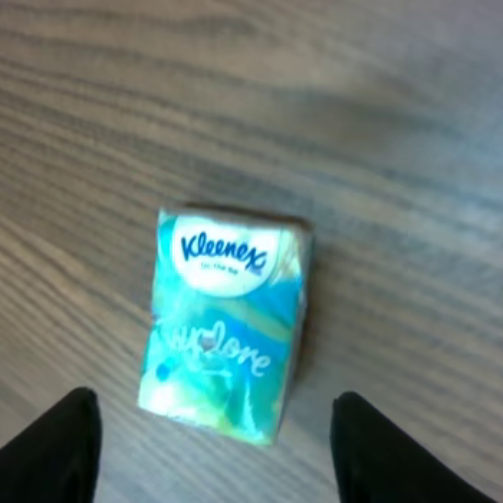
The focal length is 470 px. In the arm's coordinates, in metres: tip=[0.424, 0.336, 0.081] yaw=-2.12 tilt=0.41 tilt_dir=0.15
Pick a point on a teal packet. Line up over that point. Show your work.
Teal packet: at (229, 303)
Where the gripper would land: (266, 337)
Error right in the image: about -0.011 m
Error up in the image: about 0.010 m
Image right, in the arm's axes = (cos(yaw), sin(yaw)) = (cos(-2.12), sin(-2.12)) = (-0.522, -0.853)
Image up, in the arm's axes = (-sin(yaw), cos(yaw)) = (0.853, -0.522)
Move = error right * image right + error up * image up = -0.011 * (-0.522, -0.853) + 0.010 * (0.853, -0.522) = (0.014, 0.004) m
Goal = tip + move = (0.424, 0.336) + (0.014, 0.004) = (0.438, 0.340) m
Length of the move = sqrt(0.014^2 + 0.004^2) = 0.015 m
Lined up before moving (within 0.02 m)? 0.015 < 0.02, so yes
